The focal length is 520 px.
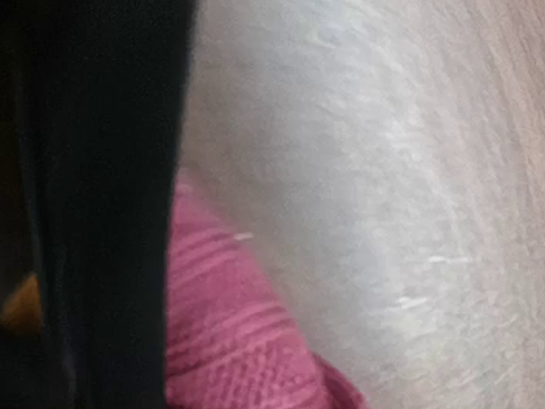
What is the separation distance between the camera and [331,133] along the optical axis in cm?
9.4

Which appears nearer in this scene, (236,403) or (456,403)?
(236,403)

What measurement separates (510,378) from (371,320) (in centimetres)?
3.4

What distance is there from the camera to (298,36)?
0.305 ft

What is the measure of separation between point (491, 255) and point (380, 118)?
3.4 centimetres

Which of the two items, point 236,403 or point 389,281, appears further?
point 389,281

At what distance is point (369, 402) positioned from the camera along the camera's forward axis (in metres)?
0.095

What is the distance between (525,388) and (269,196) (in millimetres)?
67

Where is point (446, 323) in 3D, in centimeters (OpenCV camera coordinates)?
(3.4, 2.2, 9.5)

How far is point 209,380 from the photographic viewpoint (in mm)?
62

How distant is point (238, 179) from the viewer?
0.305ft

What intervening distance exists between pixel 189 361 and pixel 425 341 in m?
0.052

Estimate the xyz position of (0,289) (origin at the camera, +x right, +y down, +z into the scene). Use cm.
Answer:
(-5.3, 1.5, 9.1)

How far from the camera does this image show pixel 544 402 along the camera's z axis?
0.097 metres

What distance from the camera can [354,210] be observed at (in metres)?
0.094

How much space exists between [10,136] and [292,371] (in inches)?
2.68

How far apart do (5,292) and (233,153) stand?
5.2cm

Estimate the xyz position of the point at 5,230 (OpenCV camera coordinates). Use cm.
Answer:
(-5.1, 0.4, 9.1)

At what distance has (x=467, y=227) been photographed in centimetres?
9.5

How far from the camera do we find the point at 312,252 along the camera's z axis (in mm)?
94
